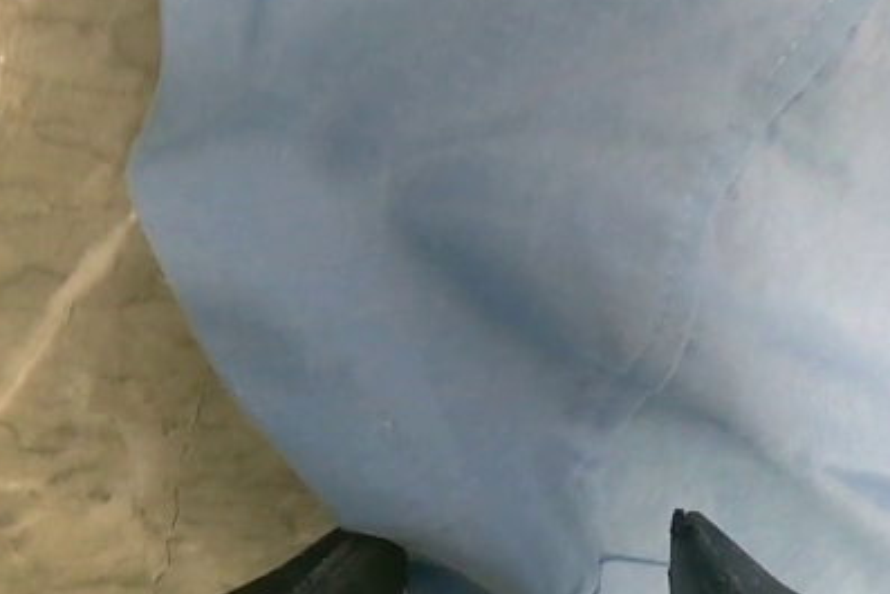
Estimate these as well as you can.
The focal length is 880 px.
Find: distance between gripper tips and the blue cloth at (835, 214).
0.085 metres
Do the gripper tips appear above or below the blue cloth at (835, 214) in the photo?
below
